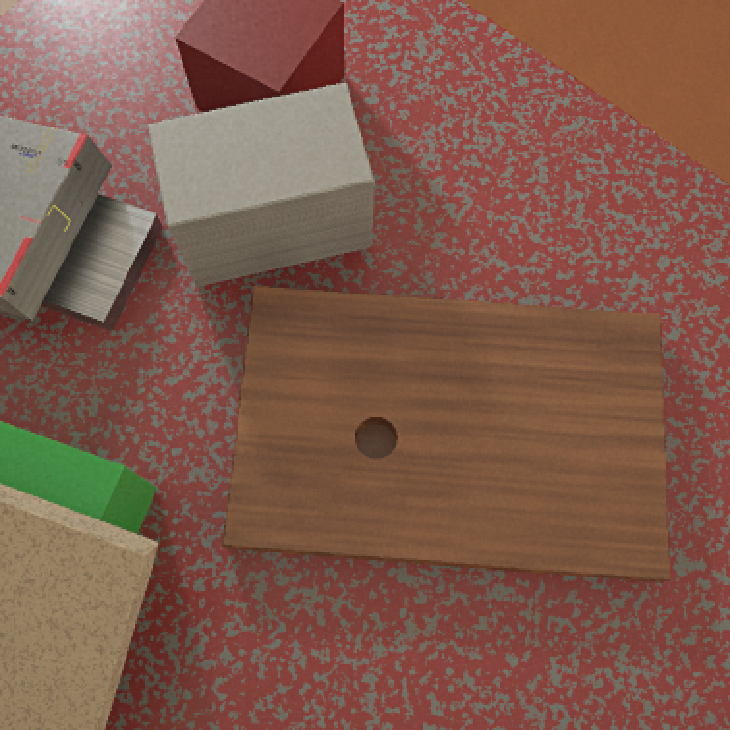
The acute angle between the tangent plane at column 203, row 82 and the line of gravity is 0°.
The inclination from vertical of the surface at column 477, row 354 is 90°.
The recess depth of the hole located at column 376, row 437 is 0.4 inches.
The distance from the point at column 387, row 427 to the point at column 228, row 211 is 3.7 inches.
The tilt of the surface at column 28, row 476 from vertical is 90°.
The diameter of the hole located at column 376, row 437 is 0.6 inches.
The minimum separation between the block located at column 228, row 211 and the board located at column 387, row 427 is 0.4 inches.
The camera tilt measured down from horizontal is 74°.
